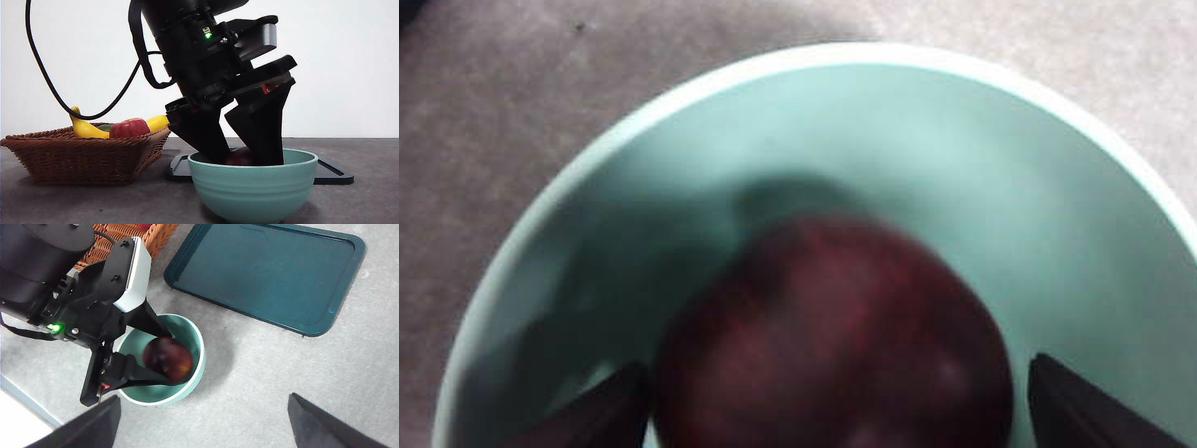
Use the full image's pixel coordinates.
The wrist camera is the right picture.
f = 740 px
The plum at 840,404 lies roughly 2.5 cm from the fingertips.
